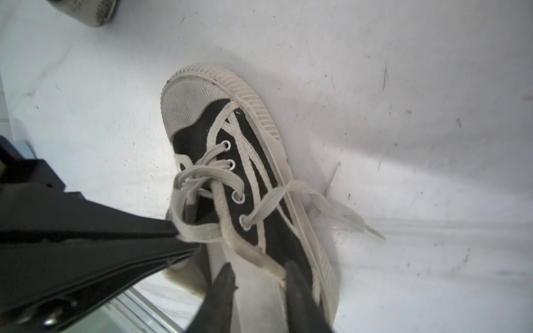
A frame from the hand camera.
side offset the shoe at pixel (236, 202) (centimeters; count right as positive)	-1.5
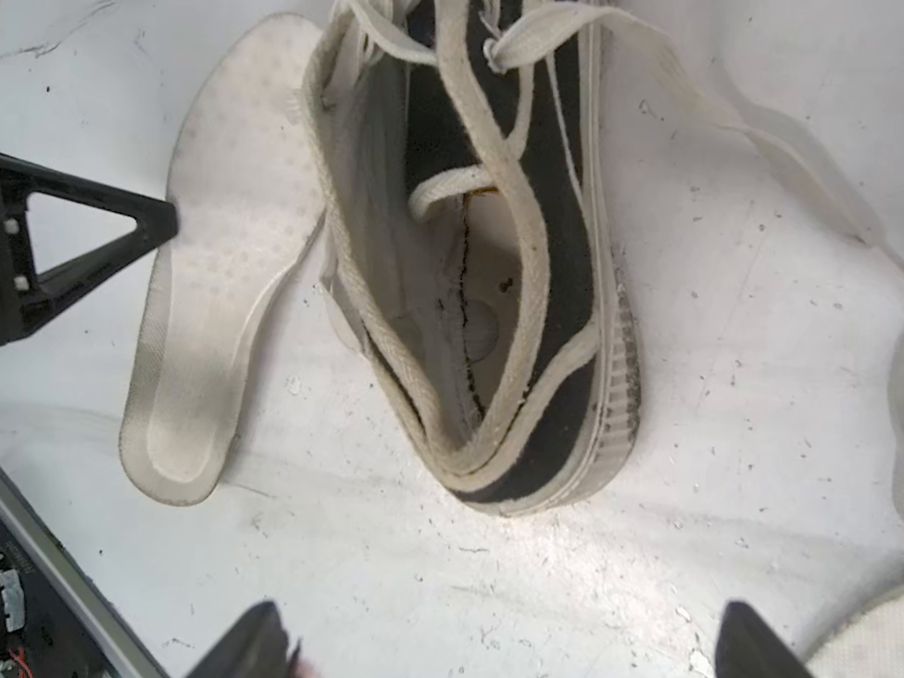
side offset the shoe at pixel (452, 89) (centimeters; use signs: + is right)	-1.2
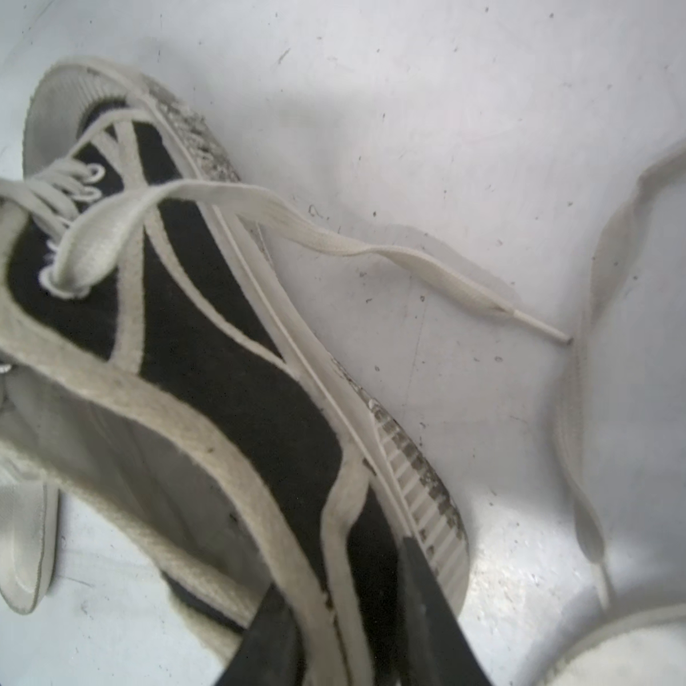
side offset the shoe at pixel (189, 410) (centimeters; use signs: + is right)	-3.7
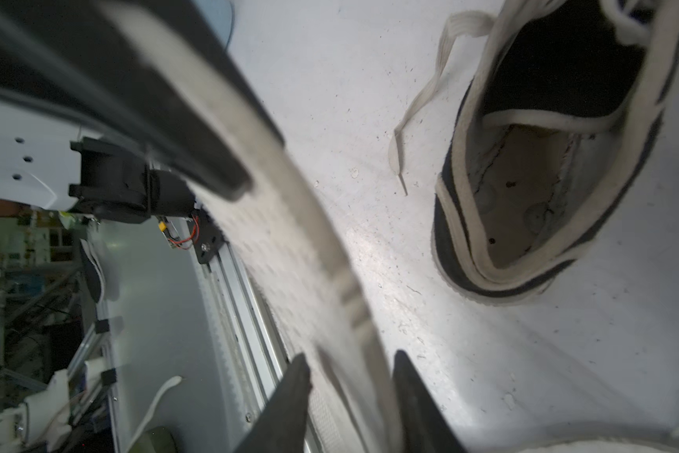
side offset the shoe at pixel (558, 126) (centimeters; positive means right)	10.0
